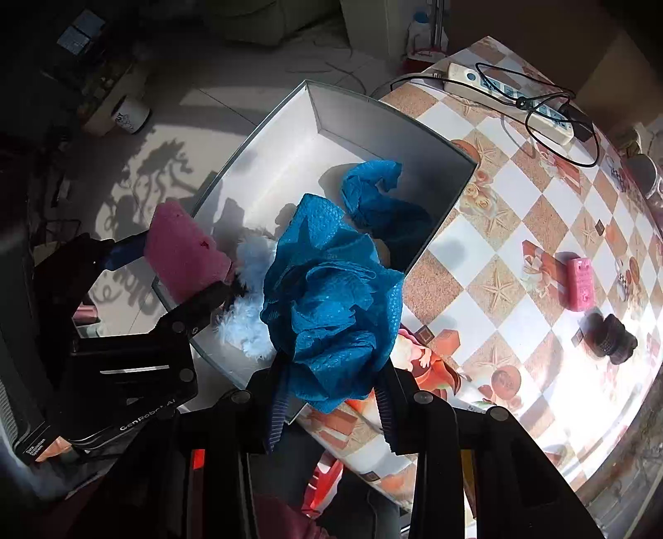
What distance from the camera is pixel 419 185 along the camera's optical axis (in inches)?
11.13

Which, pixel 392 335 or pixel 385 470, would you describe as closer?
pixel 392 335

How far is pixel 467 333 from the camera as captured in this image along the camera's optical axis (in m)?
0.27

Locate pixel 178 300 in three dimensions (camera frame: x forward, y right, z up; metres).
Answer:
(0.142, -0.100, -0.011)

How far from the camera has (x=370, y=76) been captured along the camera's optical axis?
0.89 m

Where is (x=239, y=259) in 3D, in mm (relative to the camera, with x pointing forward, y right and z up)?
(240, -93, 23)

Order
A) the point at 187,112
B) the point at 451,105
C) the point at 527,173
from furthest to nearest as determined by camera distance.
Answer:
the point at 187,112, the point at 451,105, the point at 527,173

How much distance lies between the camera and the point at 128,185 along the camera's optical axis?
1155mm

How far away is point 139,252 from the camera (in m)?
0.15

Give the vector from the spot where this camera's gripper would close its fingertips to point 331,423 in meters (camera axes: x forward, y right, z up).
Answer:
(0.153, -0.004, -0.137)

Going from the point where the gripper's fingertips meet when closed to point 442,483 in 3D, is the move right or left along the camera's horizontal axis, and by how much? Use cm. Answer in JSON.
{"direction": "right", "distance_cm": 2.4}

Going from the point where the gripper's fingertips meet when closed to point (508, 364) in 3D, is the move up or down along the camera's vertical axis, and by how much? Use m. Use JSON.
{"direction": "down", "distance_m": 0.065}

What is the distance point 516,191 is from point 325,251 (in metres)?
0.32

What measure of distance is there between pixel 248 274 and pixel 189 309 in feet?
0.40

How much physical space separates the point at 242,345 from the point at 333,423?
0.15 meters

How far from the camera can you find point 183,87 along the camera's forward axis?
113.9 cm

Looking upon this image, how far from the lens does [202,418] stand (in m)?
0.07

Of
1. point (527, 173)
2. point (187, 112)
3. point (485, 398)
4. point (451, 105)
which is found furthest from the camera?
point (187, 112)

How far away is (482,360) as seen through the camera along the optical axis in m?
0.26

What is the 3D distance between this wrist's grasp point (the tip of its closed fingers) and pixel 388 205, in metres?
0.18

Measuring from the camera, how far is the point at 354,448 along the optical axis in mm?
275

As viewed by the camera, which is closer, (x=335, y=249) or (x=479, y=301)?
(x=335, y=249)

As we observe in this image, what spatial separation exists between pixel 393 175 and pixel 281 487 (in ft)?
1.50

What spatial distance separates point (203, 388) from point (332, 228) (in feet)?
3.73

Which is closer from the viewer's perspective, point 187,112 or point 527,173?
point 527,173

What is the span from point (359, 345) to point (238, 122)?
1308 millimetres

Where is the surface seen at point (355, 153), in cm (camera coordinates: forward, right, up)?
(30.1, 2.8, 16.8)
